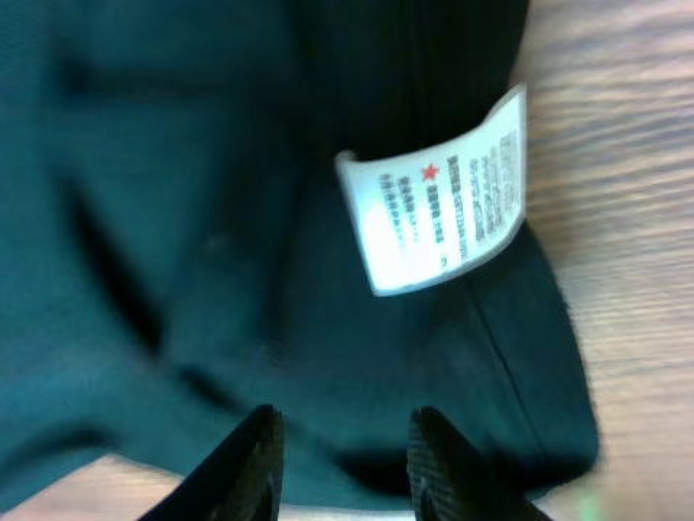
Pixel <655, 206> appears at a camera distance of 12.7cm.
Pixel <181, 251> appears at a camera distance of 14.4cm.
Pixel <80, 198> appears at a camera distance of 14.0cm.
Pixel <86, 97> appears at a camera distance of 12.3cm.
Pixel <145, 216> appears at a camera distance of 13.9cm.
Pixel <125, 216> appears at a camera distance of 14.1cm.
